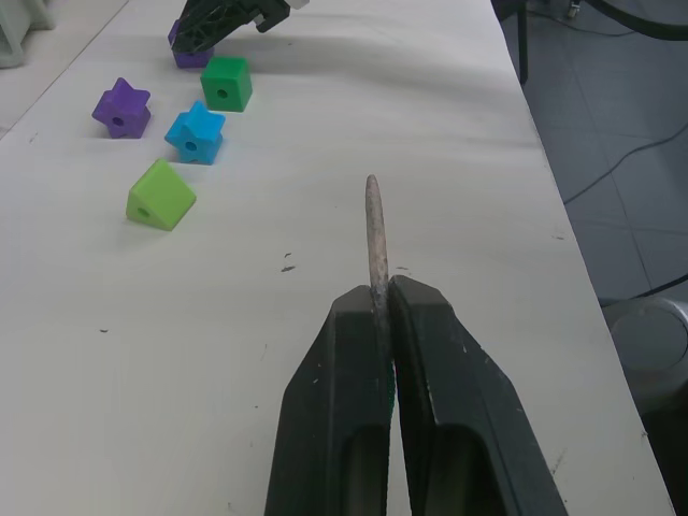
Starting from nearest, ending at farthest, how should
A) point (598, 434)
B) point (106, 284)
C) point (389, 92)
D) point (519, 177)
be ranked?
point (598, 434)
point (106, 284)
point (519, 177)
point (389, 92)

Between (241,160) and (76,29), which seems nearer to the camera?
(241,160)

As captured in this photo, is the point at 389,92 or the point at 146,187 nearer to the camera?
the point at 146,187

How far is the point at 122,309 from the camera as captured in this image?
0.220 m

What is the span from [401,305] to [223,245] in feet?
0.601

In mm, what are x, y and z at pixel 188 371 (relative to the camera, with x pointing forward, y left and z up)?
(198, 72, -54)

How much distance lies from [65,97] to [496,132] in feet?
1.131

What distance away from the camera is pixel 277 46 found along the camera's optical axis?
387 millimetres

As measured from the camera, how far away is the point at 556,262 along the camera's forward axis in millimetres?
235

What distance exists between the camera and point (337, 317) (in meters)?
0.077

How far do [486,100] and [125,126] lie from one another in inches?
10.67

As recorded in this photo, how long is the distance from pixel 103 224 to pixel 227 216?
0.076 meters

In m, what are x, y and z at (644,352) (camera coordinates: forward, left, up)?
(0.311, -0.225, -0.071)

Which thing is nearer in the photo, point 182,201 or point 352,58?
point 182,201

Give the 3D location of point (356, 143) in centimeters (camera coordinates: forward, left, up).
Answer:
(29.9, -1.0, 8.0)

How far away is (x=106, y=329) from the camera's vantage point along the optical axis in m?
0.213

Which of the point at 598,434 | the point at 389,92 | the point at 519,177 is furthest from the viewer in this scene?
the point at 389,92

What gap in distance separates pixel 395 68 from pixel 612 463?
12.63 inches

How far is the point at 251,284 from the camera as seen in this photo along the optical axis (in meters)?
0.228

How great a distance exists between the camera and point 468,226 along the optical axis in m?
0.251

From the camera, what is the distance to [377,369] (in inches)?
2.58

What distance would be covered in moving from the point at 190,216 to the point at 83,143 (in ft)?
0.399

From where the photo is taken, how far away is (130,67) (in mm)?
371
